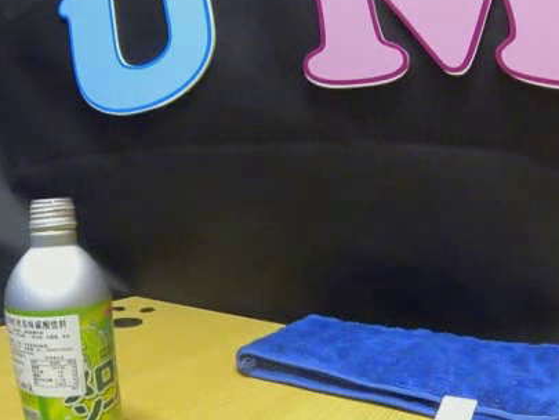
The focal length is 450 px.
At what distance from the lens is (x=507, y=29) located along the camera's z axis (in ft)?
1.248

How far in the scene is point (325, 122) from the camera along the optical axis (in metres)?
0.520

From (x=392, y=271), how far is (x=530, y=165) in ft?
0.713

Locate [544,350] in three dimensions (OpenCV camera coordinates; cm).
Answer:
(30.4, 15.4, 41.2)

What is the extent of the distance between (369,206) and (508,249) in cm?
16.9

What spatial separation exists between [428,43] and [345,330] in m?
0.396

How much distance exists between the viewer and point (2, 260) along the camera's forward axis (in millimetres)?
846

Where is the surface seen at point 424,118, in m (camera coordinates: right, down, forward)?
(0.157, -0.119, 0.459)

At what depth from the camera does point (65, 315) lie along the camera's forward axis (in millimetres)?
194

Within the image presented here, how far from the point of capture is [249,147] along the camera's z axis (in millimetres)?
578

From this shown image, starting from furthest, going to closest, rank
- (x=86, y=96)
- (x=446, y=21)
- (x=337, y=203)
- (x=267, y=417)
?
(x=86, y=96) > (x=337, y=203) > (x=446, y=21) > (x=267, y=417)

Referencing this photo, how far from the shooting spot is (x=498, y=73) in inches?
15.84

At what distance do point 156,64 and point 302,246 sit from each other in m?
0.378

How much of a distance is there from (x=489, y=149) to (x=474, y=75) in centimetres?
9.0

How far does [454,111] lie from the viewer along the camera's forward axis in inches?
17.30

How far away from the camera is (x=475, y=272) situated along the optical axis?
1.504 ft

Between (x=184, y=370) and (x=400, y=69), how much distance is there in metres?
0.446

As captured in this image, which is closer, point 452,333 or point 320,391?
point 320,391

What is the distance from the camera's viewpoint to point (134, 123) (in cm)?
67.1

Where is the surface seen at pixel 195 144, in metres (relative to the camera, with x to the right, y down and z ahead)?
(-0.116, -0.109, 0.622)

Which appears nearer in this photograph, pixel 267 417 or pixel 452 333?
pixel 267 417

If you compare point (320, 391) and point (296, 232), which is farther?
point (296, 232)

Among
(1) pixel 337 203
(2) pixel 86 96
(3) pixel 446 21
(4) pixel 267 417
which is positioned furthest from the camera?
(2) pixel 86 96
